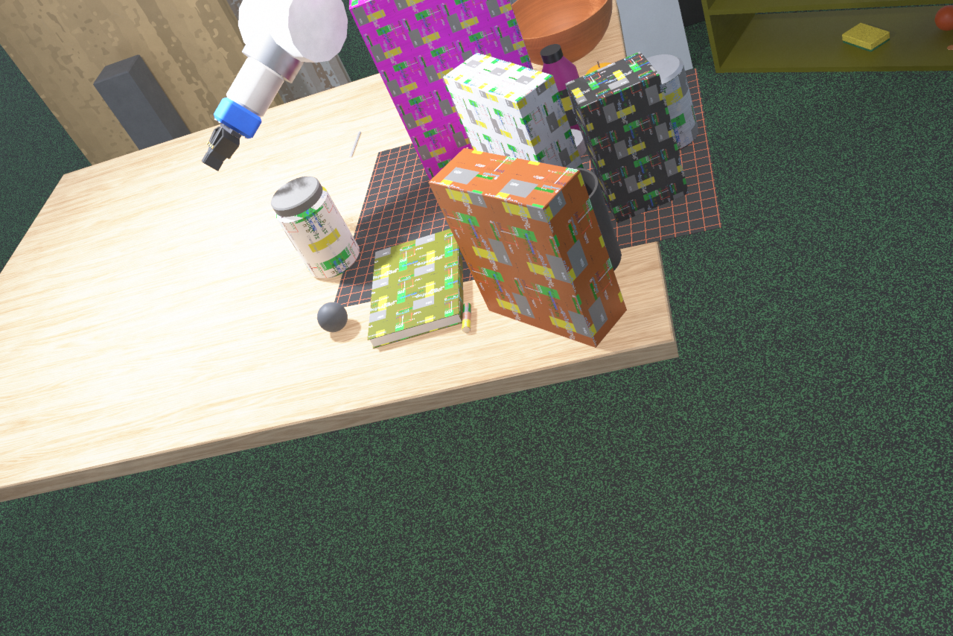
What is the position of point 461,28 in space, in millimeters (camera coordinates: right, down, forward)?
(-20, -382, 1213)

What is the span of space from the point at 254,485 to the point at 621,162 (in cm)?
146.4

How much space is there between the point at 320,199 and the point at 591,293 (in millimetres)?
436

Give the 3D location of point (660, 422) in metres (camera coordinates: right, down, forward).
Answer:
(0.388, 0.221, 1.941)

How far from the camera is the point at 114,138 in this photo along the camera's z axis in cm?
290.1

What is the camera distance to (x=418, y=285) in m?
1.186

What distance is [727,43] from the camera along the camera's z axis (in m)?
2.821

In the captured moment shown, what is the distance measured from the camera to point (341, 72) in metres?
3.544

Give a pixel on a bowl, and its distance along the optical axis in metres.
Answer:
(559, 18), 1.567 metres

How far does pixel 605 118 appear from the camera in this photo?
1.064 metres

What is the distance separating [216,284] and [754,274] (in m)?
1.295

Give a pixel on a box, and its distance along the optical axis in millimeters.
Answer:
(531,243), 950 millimeters

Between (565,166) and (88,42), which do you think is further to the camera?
(88,42)

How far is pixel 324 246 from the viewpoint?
4.121 ft

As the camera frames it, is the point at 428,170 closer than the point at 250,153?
Yes

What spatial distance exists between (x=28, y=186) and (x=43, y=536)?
2.270m

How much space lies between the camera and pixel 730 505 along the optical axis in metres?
1.743

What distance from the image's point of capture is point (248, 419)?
3.743ft

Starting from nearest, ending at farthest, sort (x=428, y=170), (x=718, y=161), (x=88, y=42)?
1. (x=428, y=170)
2. (x=718, y=161)
3. (x=88, y=42)
